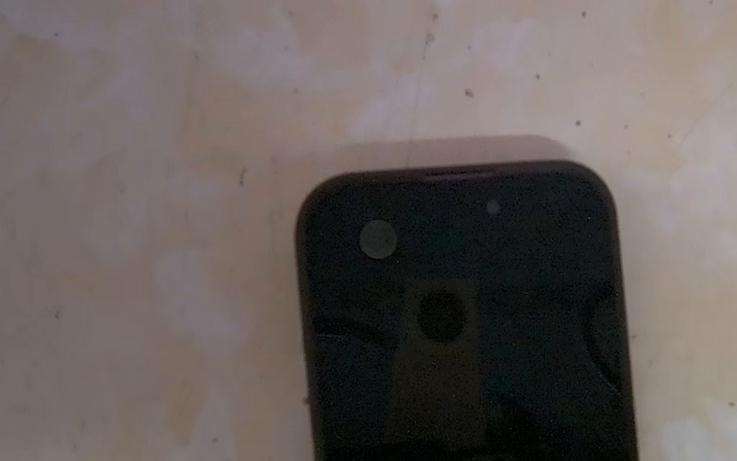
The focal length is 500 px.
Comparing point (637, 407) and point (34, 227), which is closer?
point (637, 407)

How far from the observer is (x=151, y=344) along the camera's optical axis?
0.434 ft

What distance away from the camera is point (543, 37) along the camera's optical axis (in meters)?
0.132

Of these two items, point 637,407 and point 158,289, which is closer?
point 637,407

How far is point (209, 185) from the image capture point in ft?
0.448

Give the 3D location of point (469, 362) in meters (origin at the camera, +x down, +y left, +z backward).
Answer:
(0.029, -0.024, -0.115)

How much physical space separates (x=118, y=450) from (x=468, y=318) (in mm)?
84

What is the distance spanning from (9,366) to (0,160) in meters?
0.043

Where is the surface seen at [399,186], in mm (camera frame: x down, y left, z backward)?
(-9, -8, -122)

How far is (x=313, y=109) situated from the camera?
136 millimetres

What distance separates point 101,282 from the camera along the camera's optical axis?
13.6 centimetres

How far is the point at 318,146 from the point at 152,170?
3.7 centimetres

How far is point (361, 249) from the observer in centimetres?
12.2

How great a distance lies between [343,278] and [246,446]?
0.144 feet

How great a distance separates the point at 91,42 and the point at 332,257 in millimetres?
72

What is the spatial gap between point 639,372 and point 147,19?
0.468ft

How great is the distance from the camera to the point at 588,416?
10.9 cm

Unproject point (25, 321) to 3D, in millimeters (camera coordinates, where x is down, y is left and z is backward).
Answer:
(21, 73, -137)

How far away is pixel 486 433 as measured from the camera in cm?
11.2

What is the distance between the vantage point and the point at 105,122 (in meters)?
0.142
